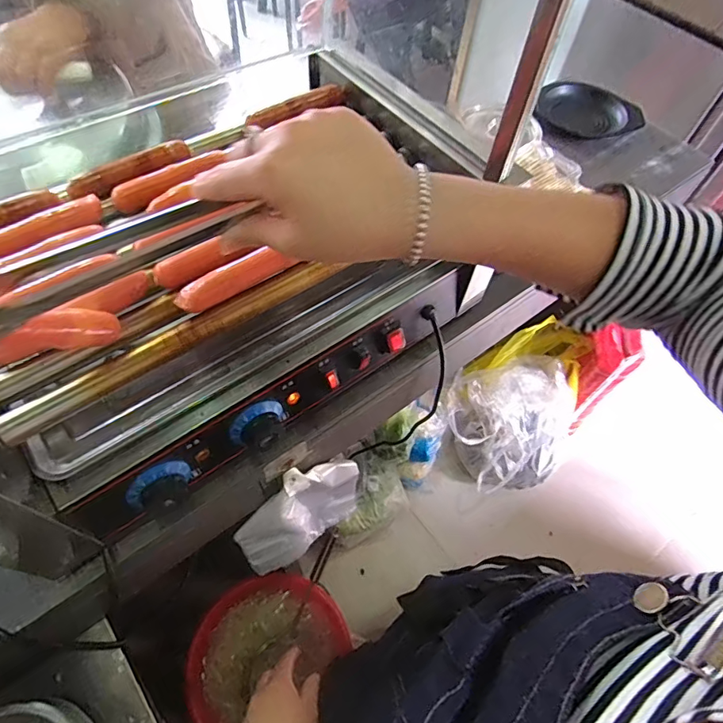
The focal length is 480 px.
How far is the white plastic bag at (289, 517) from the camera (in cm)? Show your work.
Edges: (245, 558), (355, 462)
Physical size ≈ 20.6 cm
Size in the image = √((355 - 245)² + (558 - 462)²) = 146 px
Distance from the camera = focal length × physical size / size in the image = 480 × 20.6 / 146 = 67.7 cm
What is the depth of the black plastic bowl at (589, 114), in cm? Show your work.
Edges: (538, 95), (644, 125)
Physical size ≈ 21.3 cm
Size in the image = √((644 - 538)² + (125 - 95)²) = 110 px
Distance from the camera = focal length × physical size / size in the image = 480 × 21.3 / 110 = 92.9 cm
